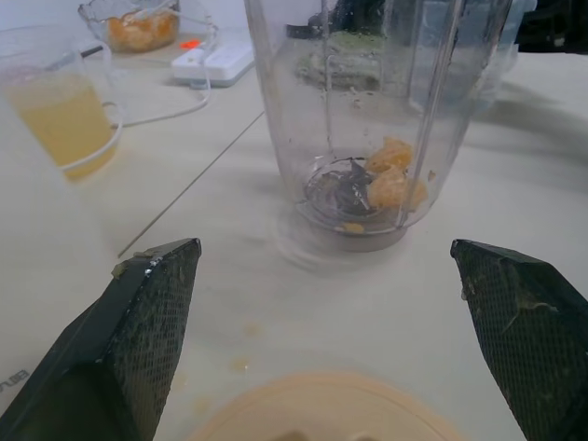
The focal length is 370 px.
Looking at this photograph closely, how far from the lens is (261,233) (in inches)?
10.43

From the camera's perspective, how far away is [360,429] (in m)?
0.154

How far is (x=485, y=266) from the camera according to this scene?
85 mm

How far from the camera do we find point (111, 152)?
0.353m

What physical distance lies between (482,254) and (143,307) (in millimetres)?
75

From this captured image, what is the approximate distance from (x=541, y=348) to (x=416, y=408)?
116 mm

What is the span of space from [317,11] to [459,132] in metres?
0.103

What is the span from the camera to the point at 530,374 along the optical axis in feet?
0.223

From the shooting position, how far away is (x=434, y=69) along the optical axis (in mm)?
145

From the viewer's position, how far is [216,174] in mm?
321

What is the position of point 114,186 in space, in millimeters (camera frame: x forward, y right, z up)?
(321, -158, 30)

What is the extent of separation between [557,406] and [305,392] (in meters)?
0.125

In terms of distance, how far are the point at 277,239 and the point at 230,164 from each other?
0.106 meters

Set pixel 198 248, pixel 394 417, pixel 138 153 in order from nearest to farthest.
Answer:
pixel 198 248
pixel 394 417
pixel 138 153

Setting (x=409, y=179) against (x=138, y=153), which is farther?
(x=138, y=153)

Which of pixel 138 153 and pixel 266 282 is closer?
pixel 266 282

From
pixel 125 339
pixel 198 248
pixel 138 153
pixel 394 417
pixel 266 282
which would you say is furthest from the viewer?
pixel 138 153

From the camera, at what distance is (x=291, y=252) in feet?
0.821

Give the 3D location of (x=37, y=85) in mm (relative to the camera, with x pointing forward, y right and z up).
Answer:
(286, -202, 107)

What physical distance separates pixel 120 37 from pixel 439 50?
56.7 cm

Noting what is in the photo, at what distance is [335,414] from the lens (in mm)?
160

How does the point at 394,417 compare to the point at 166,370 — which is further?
the point at 394,417

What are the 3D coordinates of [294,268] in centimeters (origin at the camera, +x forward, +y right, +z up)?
(24.0, 0.0, -3.2)
